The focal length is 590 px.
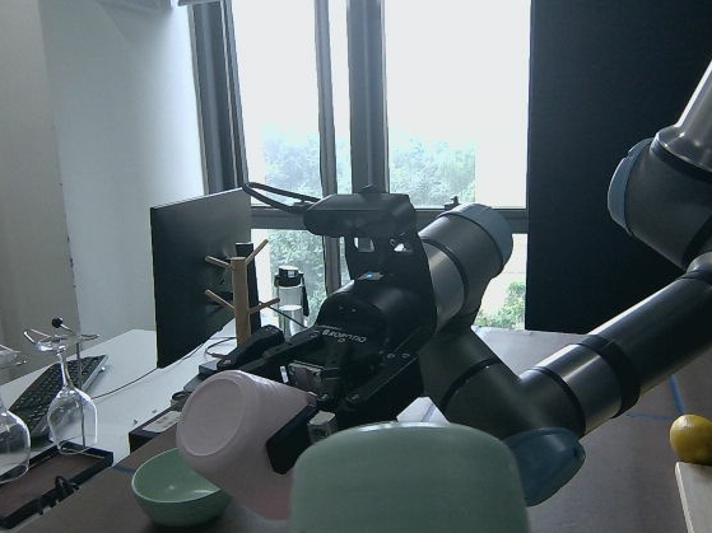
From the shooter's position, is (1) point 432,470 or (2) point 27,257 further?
(2) point 27,257

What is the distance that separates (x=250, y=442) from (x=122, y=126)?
264.6cm

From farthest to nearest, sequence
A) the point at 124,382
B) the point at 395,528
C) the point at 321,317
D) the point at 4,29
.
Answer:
the point at 4,29 → the point at 124,382 → the point at 321,317 → the point at 395,528

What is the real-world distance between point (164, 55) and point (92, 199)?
883 mm

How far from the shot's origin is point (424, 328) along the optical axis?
1.476 ft

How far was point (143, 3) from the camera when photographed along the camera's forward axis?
269.4cm

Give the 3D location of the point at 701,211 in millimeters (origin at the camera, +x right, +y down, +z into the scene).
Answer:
(353, -56, 598)

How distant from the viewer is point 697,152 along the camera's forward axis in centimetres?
59.4

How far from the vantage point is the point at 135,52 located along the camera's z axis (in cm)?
274.6

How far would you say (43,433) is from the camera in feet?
3.851

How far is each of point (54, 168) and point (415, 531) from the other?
258.3 centimetres

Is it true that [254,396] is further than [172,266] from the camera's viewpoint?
No

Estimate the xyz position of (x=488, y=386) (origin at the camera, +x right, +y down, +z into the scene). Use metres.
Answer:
(0.110, 0.099, 0.489)

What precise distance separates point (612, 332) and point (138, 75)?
2.739 m

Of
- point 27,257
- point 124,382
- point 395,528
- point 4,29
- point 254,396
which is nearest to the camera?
point 395,528

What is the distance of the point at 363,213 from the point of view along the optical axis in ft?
1.458

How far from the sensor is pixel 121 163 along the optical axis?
8.812ft

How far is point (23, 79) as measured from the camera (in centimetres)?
230.9

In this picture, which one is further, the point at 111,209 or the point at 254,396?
the point at 111,209

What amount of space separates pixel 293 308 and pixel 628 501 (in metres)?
1.023

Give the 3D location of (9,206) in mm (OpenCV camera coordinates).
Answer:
(-1419, -245, 2453)

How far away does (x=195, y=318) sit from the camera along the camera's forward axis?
1.306m

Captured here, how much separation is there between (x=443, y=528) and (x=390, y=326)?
31.1cm
